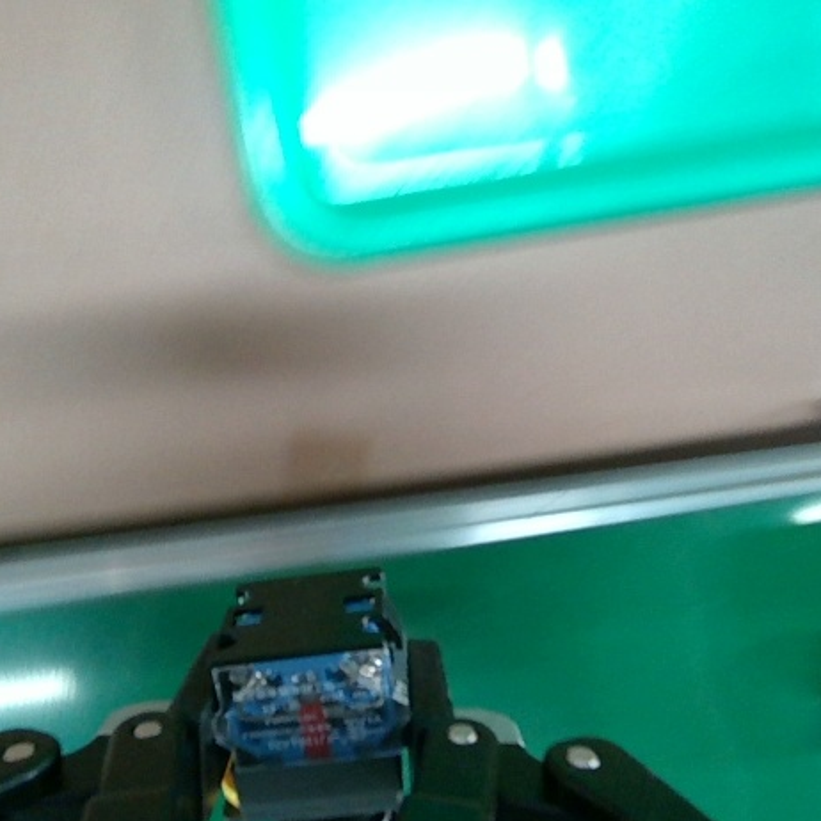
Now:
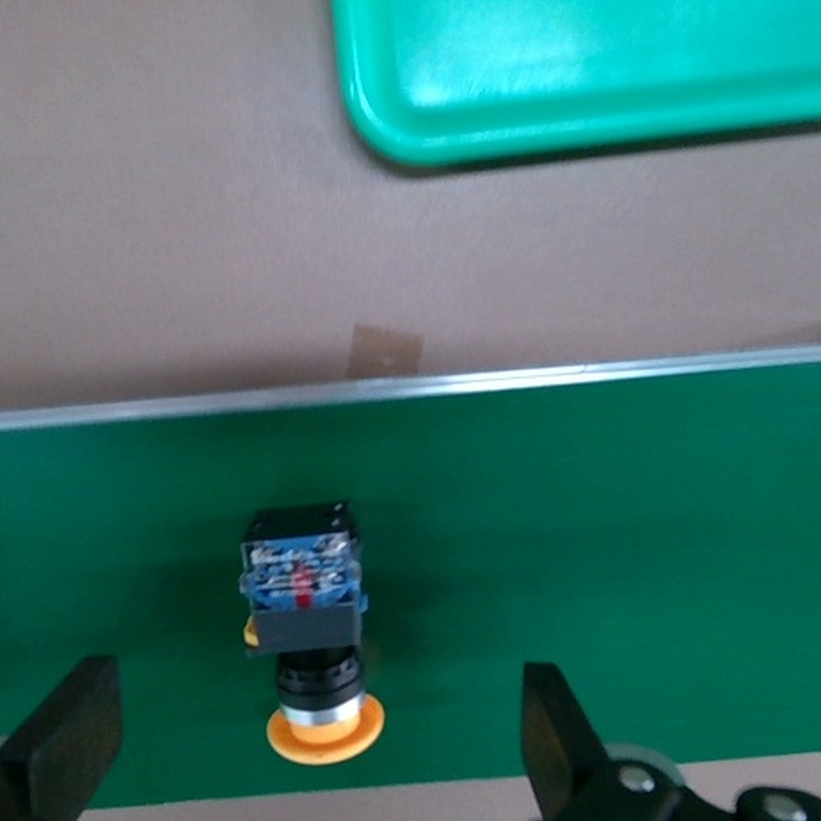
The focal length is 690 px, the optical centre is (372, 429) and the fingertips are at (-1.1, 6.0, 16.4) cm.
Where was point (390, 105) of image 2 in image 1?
[302, 202]
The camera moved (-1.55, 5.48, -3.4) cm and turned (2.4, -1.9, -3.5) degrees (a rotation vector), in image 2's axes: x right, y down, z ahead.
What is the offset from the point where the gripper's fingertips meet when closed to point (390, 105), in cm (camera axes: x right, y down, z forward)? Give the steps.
In image 1: (302, 202)
Lens distortion: small
Corrected for the turn = (302, 202) rotated by (-2.4, 1.9, 3.5) degrees = (339, 231)
Shift in y = 231 - 105 = 126 px
Pixels from centre = 231 - 429 = -198 px
Depth = (focal length × move down - pixels from centre × move ahead) / shift = (690 × 5.48 - (-198) × (-3.4)) / 126 = (3781.2 - 673.2) / 126 = 3108 / 126 = 24.7 cm
Right of the camera = (x - centre x) × depth / focal length = (390 - 372) × 24.7 / 690 = 0.6 cm
Down from the camera = (y - centre y) × depth / focal length = (105 - 429) × 24.7 / 690 = -11.6 cm
From the fingertips = (right, down, depth) - fingertips = (0.6, -11.6, 24.7) - (-1.1, 6.0, 16.4) = (1.7, -17.6, 8.3) cm
Between the fingers? no
